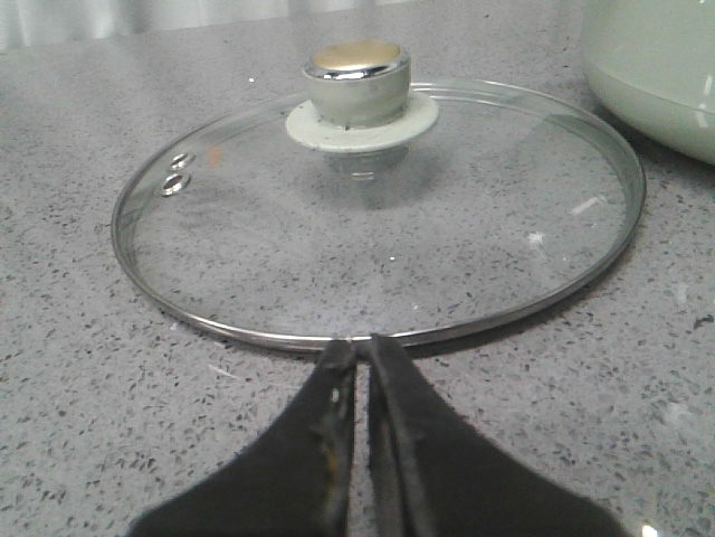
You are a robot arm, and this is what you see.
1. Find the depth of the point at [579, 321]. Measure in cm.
18.4 cm
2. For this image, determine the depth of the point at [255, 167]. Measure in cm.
30.6 cm
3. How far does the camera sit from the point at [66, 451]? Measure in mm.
163 mm
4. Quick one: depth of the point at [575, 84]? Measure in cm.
35.5 cm
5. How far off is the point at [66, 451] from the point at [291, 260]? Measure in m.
0.103 m
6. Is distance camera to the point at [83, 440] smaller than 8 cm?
No
